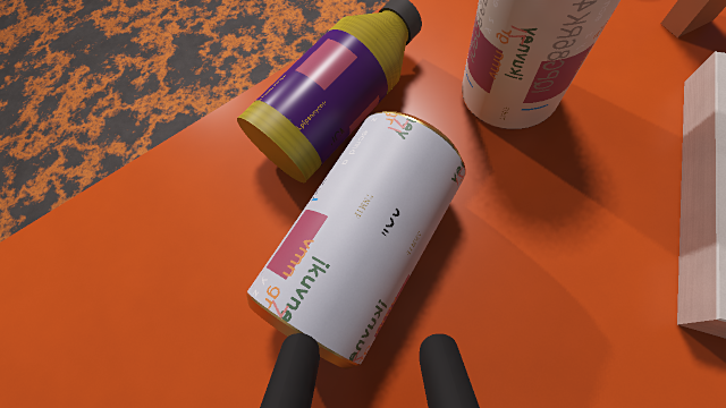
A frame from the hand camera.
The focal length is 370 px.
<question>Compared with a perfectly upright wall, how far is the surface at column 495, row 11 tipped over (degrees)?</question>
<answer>0 deg</answer>
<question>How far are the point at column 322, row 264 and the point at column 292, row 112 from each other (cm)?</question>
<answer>9cm</answer>
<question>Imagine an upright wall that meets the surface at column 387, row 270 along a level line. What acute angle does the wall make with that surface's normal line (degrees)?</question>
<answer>50 deg</answer>
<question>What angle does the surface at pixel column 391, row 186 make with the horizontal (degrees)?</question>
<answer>15 deg</answer>
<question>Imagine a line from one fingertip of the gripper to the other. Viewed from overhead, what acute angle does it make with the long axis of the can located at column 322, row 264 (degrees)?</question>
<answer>59 deg</answer>
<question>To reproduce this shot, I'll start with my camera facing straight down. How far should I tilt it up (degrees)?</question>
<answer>24 deg</answer>
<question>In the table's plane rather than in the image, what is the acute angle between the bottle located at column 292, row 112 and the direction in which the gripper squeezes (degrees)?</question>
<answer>51 deg</answer>
